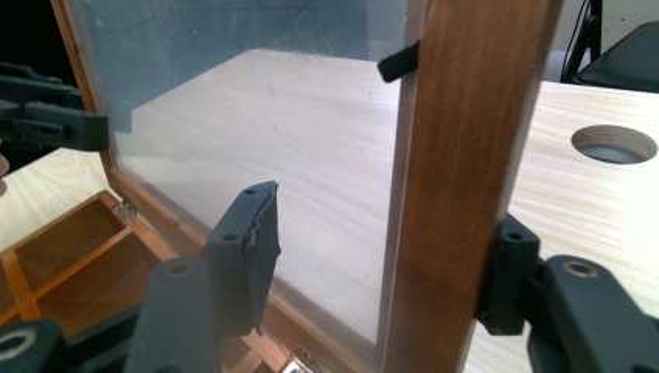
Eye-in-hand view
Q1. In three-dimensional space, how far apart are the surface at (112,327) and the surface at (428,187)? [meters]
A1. That's roughly 0.066 m.

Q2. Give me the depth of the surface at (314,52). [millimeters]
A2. Estimated at 75 mm.

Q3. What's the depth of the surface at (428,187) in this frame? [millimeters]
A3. It's 62 mm away.

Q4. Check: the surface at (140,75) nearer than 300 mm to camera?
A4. Yes

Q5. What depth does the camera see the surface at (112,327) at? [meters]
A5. Depth: 0.065 m.

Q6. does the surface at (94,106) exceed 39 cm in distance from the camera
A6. No

